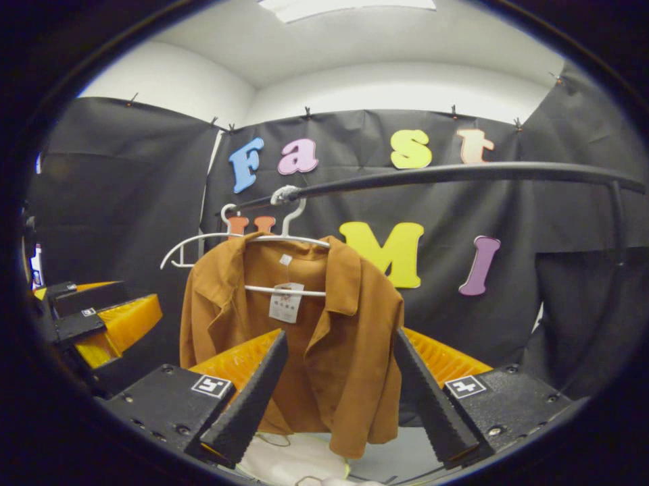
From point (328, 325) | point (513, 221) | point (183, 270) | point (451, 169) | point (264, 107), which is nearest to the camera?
point (451, 169)

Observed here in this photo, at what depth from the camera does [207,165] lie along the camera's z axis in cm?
111.2

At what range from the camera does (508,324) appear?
63.1 cm

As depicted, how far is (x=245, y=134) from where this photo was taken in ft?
3.800

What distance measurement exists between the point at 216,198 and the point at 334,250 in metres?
1.050

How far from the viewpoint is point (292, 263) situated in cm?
36.5

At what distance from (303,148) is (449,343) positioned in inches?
49.88

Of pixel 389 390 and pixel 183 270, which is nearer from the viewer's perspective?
pixel 389 390

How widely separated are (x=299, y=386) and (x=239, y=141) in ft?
4.680

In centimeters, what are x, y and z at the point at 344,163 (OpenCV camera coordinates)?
(8.7, -42.2, 94.0)

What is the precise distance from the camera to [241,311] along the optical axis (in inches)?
12.86

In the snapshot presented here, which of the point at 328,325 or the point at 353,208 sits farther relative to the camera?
the point at 353,208

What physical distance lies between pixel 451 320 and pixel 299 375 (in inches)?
27.32

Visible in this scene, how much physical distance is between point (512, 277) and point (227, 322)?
1012mm

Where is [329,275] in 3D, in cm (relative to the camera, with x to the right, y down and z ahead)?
(0.7, 5.2, 30.8)

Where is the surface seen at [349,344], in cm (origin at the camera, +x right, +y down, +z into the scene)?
(3.9, 18.8, 31.5)

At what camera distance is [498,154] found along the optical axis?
27.48 inches

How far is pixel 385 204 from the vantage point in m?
0.854

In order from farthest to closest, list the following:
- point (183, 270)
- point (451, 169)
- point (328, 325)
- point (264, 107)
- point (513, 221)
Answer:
1. point (264, 107)
2. point (183, 270)
3. point (513, 221)
4. point (328, 325)
5. point (451, 169)

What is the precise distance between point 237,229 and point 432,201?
913 mm

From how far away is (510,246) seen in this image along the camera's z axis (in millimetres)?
664

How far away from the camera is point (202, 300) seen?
0.315 metres

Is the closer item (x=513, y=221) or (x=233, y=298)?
(x=233, y=298)
